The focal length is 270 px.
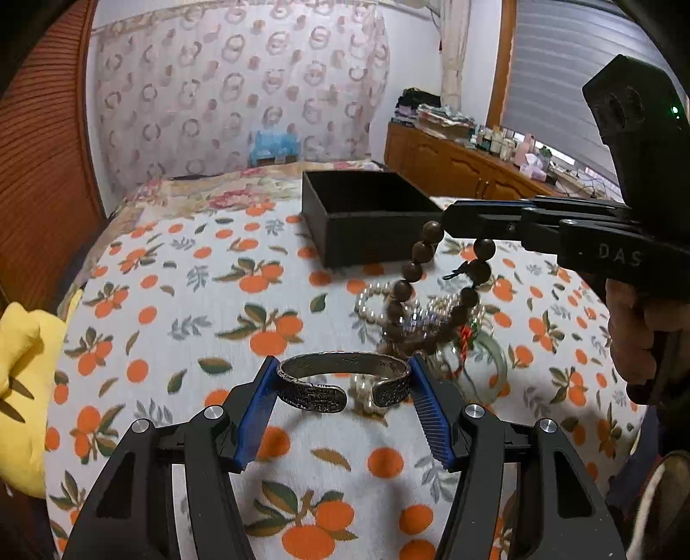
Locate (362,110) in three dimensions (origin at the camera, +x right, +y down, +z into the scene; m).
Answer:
(0.140, -1.500, 1.802)

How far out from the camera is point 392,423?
0.15m

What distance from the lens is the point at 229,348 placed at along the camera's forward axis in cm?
17.9

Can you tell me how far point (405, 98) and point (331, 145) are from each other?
30.62 inches

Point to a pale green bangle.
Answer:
[496, 349]

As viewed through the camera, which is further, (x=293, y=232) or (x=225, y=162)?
(x=225, y=162)

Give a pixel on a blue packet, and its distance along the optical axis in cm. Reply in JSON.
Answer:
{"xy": [274, 146], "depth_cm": 174.6}

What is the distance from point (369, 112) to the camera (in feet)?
6.00

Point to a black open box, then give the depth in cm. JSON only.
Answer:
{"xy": [367, 215], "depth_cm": 22.3}

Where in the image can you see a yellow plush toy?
(22, 387)

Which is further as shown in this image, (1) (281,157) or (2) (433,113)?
(1) (281,157)

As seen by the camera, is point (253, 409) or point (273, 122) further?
point (273, 122)

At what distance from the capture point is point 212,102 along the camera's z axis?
4.471ft

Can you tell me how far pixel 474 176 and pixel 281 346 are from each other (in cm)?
163.2

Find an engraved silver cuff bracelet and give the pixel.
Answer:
[341, 381]

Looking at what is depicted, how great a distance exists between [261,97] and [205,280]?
1.99m

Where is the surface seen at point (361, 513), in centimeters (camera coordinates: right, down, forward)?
(0.9, 12.0, 10.8)

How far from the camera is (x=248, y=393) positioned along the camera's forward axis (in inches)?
3.44

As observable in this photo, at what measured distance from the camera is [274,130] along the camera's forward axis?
1729 mm

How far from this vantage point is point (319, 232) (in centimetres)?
25.0

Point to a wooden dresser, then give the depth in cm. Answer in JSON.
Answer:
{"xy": [453, 163], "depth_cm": 149.5}

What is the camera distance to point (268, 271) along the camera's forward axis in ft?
0.80

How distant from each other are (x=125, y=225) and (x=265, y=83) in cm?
149.0
